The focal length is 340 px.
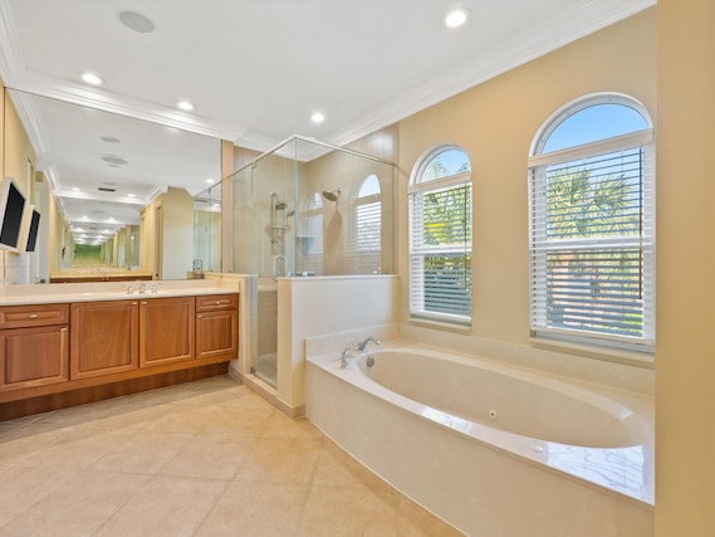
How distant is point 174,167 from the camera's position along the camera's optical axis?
11.4ft

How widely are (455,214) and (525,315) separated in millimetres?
964

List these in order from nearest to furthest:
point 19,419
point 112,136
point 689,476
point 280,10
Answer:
1. point 689,476
2. point 280,10
3. point 19,419
4. point 112,136

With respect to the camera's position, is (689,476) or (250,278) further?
(250,278)

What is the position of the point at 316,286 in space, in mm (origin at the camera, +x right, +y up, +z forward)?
(-336, -140, 2679)

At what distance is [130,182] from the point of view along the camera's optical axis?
3.23 metres

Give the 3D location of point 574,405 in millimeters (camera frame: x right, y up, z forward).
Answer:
(1221, -774, 1970)

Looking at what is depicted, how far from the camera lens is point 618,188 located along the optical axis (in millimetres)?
2072

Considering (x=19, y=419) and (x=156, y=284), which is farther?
(x=156, y=284)

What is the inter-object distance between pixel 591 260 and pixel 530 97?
1.17m

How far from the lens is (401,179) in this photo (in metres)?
3.28

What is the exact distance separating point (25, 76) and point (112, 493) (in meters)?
3.06

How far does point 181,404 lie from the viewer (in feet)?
9.05

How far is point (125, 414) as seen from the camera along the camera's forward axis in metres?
2.55

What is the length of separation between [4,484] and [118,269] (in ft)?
6.10

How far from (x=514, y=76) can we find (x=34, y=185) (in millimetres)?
3932

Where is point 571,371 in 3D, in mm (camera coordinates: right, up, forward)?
(1361, -660, 2234)

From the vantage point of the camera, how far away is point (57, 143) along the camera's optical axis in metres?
2.87

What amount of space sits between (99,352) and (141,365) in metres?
0.33

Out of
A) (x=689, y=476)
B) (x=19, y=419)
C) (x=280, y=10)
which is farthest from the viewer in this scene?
(x=19, y=419)

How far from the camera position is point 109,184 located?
3.15m

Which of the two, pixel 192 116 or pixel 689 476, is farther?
pixel 192 116

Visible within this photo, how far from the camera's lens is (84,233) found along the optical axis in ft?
9.91
